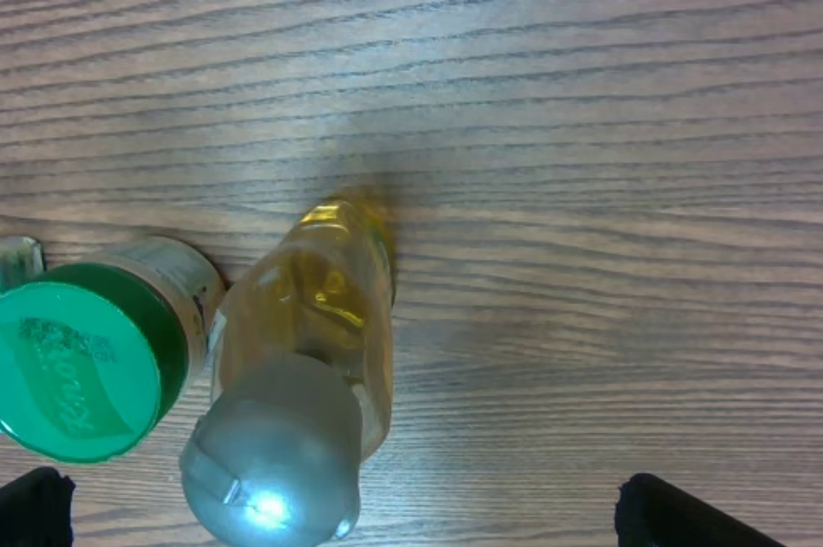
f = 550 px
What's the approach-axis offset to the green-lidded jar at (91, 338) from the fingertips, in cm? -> about 8.0 cm
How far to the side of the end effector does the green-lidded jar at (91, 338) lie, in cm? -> left by 8.5 cm
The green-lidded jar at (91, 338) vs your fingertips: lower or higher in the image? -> higher
